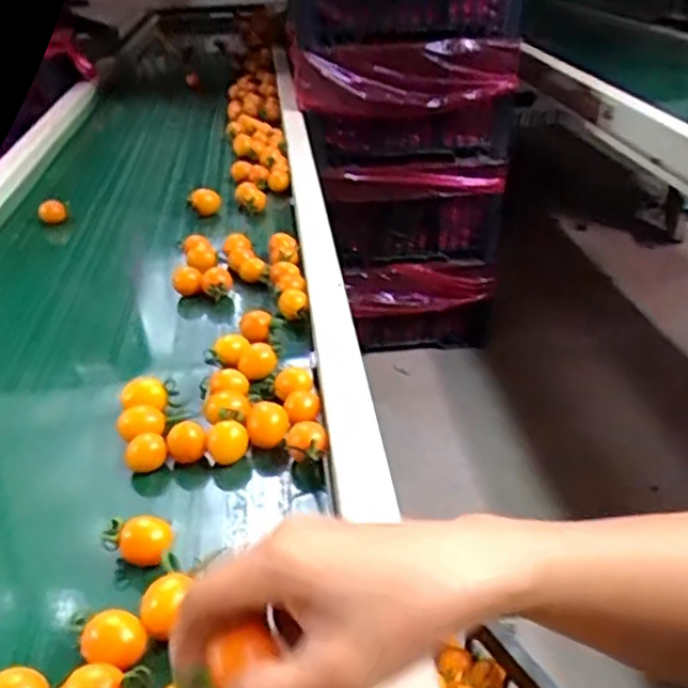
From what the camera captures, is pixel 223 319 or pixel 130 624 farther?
pixel 223 319

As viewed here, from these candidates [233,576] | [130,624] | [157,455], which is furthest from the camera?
[157,455]

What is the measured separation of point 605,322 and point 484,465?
491mm

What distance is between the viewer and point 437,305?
1413 mm

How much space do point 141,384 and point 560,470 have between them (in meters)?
0.87

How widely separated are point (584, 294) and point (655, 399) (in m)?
0.26

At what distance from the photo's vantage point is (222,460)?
0.49 m

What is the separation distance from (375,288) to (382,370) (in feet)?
0.56

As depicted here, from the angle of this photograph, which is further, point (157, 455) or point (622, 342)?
point (622, 342)

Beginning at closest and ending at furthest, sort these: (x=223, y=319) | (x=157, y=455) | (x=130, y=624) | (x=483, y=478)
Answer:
(x=130, y=624), (x=157, y=455), (x=223, y=319), (x=483, y=478)

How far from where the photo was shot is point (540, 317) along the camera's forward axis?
1426mm

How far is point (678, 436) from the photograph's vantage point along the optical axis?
1.39m

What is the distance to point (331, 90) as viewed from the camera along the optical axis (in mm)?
1151

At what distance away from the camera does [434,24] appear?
3.504 feet

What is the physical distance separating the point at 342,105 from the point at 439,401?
0.58 metres

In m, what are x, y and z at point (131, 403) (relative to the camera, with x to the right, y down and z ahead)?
(-0.165, 0.046, 0.522)

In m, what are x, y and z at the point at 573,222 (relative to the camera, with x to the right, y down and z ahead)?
(0.652, -0.345, 1.910)

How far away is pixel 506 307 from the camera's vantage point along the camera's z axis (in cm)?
144.7

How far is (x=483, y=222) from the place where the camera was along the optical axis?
1357mm

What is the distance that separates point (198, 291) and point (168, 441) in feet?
0.78

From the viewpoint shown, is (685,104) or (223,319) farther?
(685,104)

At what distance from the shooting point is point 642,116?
1094 millimetres

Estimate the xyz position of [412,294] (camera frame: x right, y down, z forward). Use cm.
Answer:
(14.3, -10.3, 139.7)
